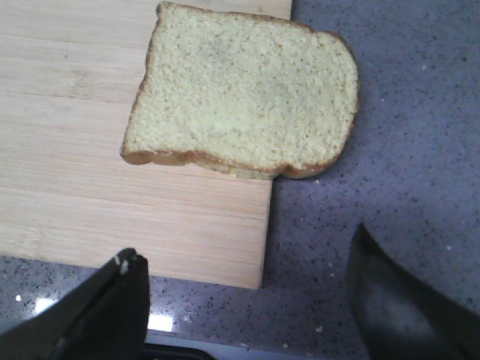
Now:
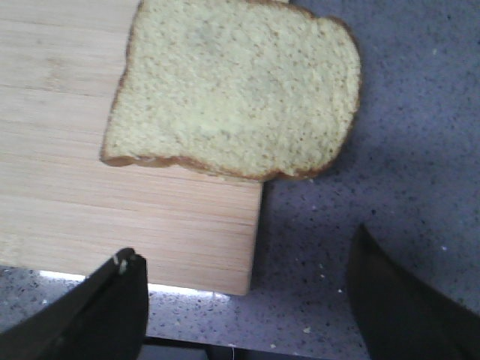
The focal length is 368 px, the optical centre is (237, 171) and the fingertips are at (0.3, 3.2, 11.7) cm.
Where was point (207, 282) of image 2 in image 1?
[220, 274]
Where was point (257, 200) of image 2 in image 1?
[267, 196]
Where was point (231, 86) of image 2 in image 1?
[241, 90]
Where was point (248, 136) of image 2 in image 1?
[258, 133]
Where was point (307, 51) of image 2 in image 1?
[309, 60]
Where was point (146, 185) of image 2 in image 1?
[163, 182]
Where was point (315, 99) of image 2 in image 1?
[318, 101]
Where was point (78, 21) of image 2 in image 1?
[102, 39]
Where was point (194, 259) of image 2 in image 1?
[207, 252]
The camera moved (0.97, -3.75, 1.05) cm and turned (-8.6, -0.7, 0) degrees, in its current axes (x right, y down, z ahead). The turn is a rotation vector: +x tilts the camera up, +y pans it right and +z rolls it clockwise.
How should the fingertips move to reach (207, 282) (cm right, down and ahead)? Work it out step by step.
Same point in image 1: (220, 274)
Lens distortion: small
Corrected for the turn = (220, 274) rotated by (8.6, 0.7, 0) degrees = (225, 216)
Parallax in y = 216 − 282 = -66 px
Pixels from centre = 216 − 171 = 45 px
Depth = (focal length × move down − pixels from centre × move ahead) / parallax = (368 × (-3.75) − 45 × 1.05) / (-66) = (-1380 − 47.25) / (-66) = -1427.25 / (-66) = 21.6 cm
Right of the camera = (x − centre x) × depth / focal length = (207 − 237) × 21.6 / 368 = -1.8 cm
Down from the camera = (y − centre y) × depth / focal length = (282 − 171) × 21.6 / 368 = 6.5 cm
From the fingertips = (right, down, depth) − fingertips = (-1.8, 6.5, 21.6) − (0.3, 3.2, 11.7) = (-2.1, 3.3, 9.9) cm
Between the fingers? no
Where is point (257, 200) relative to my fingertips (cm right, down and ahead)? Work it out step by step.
Same point in image 1: (267, 196)
Lens distortion: small
Corrected for the turn = (267, 196) rotated by (8.6, 0.7, 0) degrees = (272, 141)
Parallax in y = 141 − 200 = -59 px
Pixels from centre = 141 − 171 = -30 px
Depth = (focal length × move down − pixels from centre × move ahead) / parallax = (368 × (-3.75) − (-30) × 1.05) / (-59) = (-1380 − (-31.5)) / (-59) = -1348.5 / (-59) = 22.9 cm
Right of the camera = (x − centre x) × depth / focal length = (257 − 237) × 22.9 / 368 = 1.2 cm
Down from the camera = (y − centre y) × depth / focal length = (200 − 171) × 22.9 / 368 = 1.8 cm
From the fingertips = (right, down, depth) − fingertips = (1.2, 1.8, 22.9) − (0.3, 3.2, 11.7) = (0.9, -1.4, 11.2) cm
Between the fingers? no
